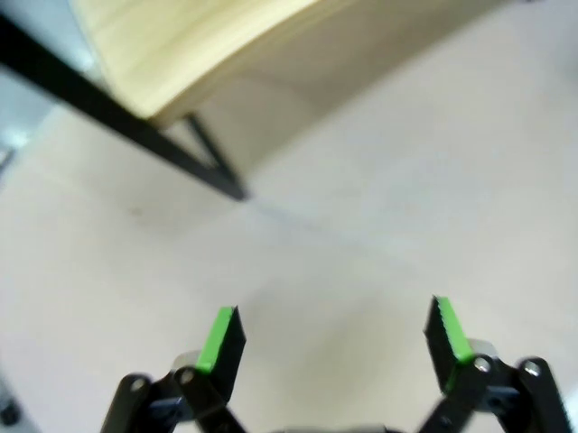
The depth at the surface at x=460, y=65 is 26.3 centimetres.
The surface at x=215, y=156 lies at roughly 25.8 centimetres from the camera.
The distance between the lens and the surface at x=424, y=257 is 25.6 centimetres.
The distance from the surface at x=59, y=224 to the surface at x=424, y=257 is 35.3 centimetres.
From the lens, the surface at x=291, y=152 is about 26.8 centimetres away.
In camera coordinates, the surface at x=59, y=224 has a depth of 27.6 centimetres.
The 3D distance between the surface at x=291, y=152 and the surface at x=251, y=363 comes to 18.0 centimetres.
